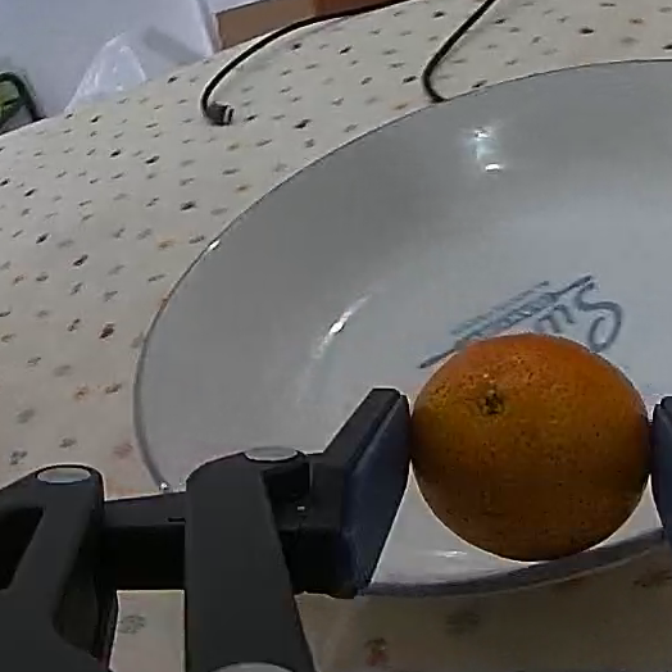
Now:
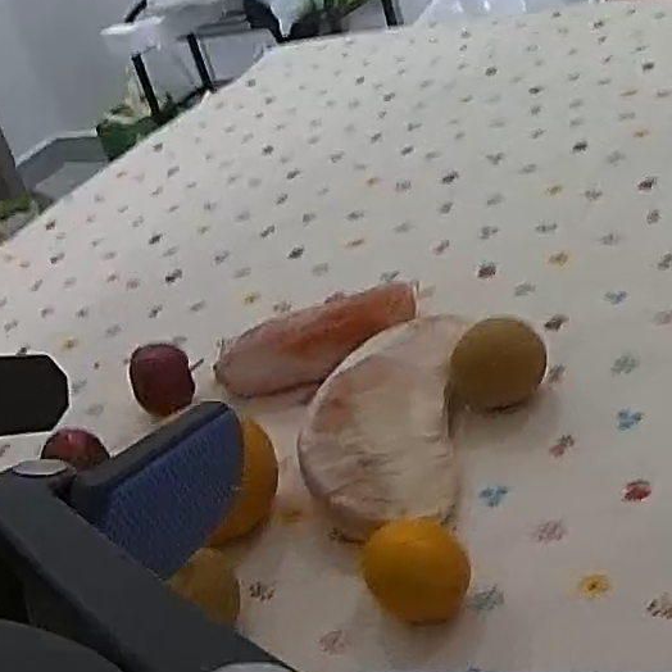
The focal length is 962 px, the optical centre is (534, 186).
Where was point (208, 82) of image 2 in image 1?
out of view
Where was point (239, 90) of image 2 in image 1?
out of view
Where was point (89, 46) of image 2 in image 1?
out of view
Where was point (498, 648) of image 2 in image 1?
out of view
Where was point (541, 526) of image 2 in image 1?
out of view
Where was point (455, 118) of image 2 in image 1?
out of view
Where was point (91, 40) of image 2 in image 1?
out of view
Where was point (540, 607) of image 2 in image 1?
out of view
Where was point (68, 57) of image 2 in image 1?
out of view
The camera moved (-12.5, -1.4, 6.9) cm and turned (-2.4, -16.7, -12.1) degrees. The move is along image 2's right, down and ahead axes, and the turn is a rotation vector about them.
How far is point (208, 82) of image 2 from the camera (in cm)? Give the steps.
Same point in image 1: out of view, so can't triangulate
Depth by eye ≈ 234.3 cm
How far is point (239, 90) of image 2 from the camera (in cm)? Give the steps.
Same point in image 1: out of view, so can't triangulate
Depth by eye ≈ 59.1 cm
